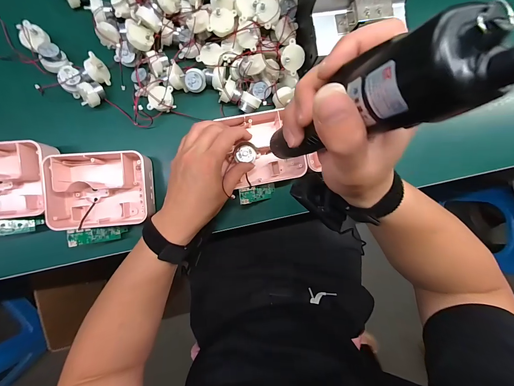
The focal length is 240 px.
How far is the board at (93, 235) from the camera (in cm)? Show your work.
Edges: (66, 235), (127, 230)
Real size ≈ 8.6 cm
Size in the image = √((127 - 66)² + (235 - 230)²) = 61 px
Distance = focal length · real size / size in the image = 240 · 8.6 / 61 = 33.8 cm
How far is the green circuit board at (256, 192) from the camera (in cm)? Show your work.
Edges: (238, 197), (274, 190)
Real size ≈ 5.3 cm
Size in the image = √((274 - 238)² + (197 - 190)²) = 37 px
Distance = focal length · real size / size in the image = 240 · 5.3 / 37 = 34.4 cm
